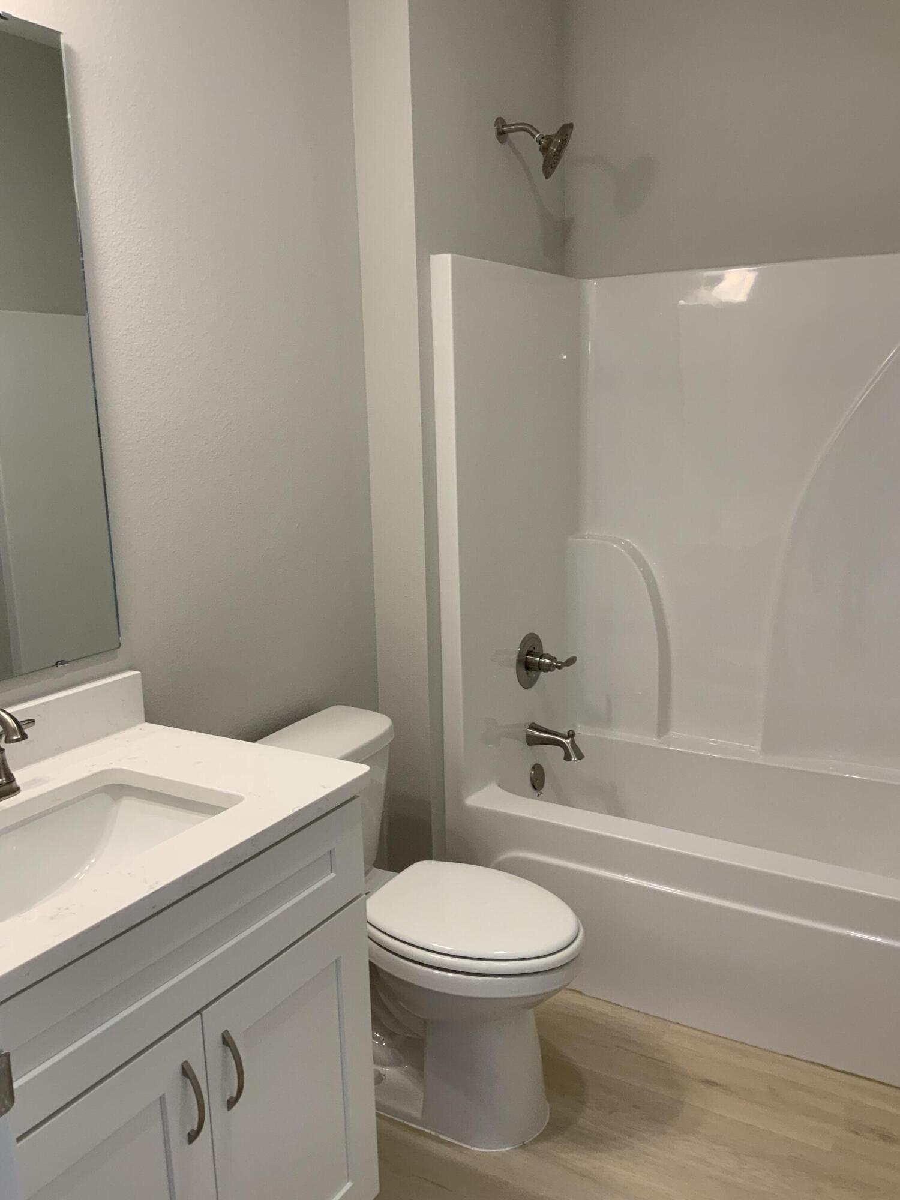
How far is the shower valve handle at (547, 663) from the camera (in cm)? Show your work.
Opposite edges: (520, 685), (575, 656)
Actual span ≈ 17.8 cm
Span in the image = √((575 - 520)² + (685 - 656)²) = 62 px
Focal length ≈ 1000 px
Distance from the camera = focal length · actual span / span in the image = 1000 · 17.8 / 62 = 287.1 cm
